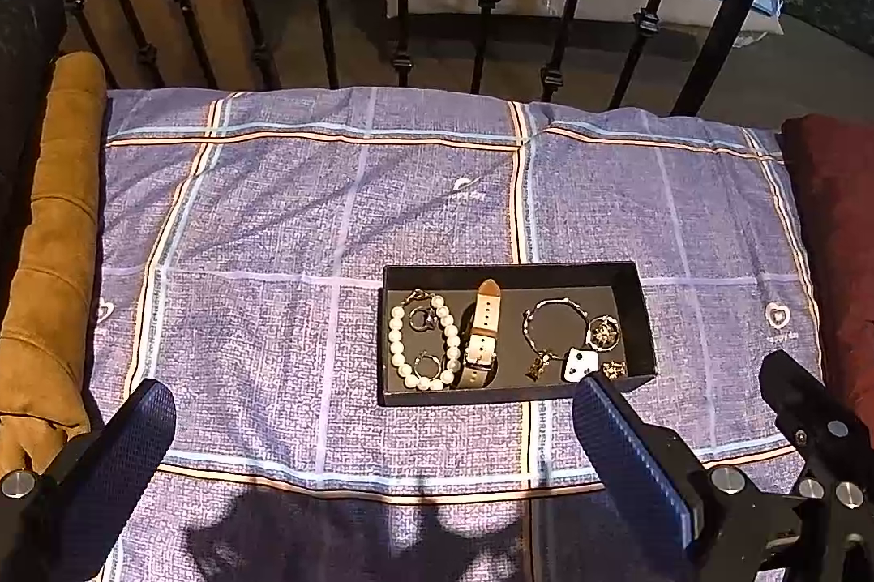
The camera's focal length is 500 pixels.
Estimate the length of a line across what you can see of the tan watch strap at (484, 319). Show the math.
Actual span ≈ 7.6 cm
Opposite edges: (473, 388), (491, 280)
Span in the image = √((491 - 473)² + (388 - 280)²) = 109 px
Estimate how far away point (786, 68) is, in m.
1.321
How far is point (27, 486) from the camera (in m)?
0.064
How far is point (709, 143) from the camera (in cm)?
46.1
